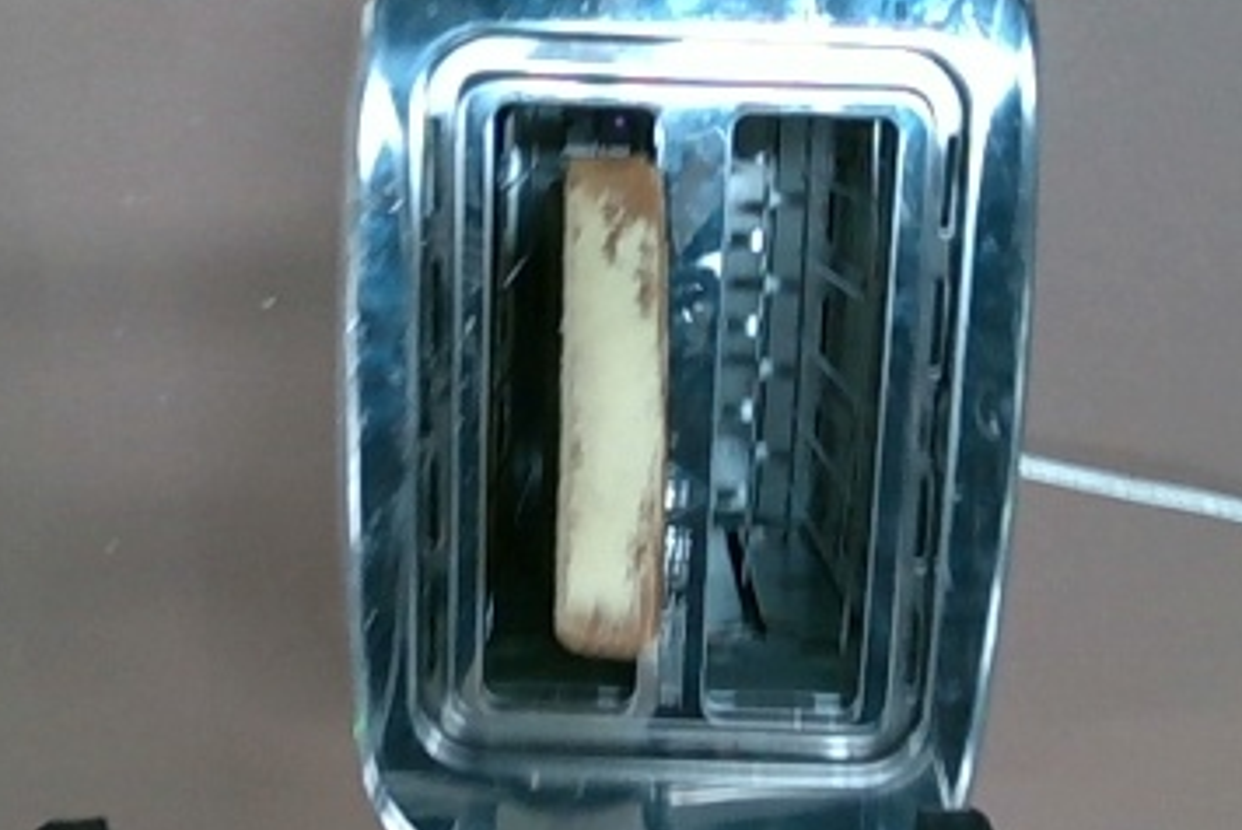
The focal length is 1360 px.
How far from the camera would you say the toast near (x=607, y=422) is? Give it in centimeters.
26.5 cm

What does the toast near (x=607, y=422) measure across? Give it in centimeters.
2.1 cm

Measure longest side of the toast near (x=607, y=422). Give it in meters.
0.105 m

